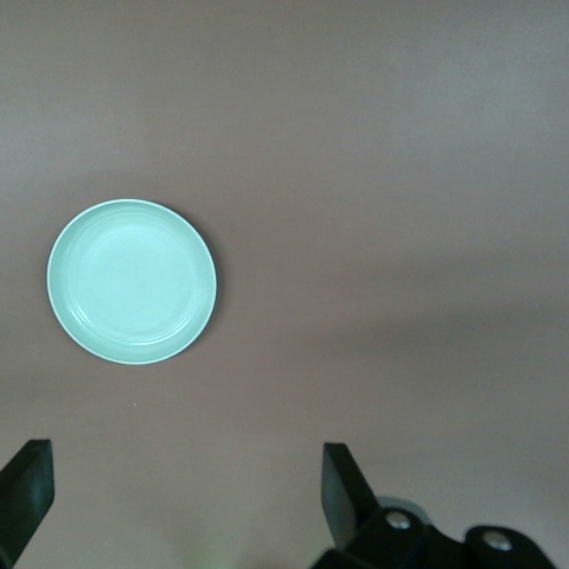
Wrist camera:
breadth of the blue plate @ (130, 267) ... 19.8 cm
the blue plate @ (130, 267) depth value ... 55.4 cm
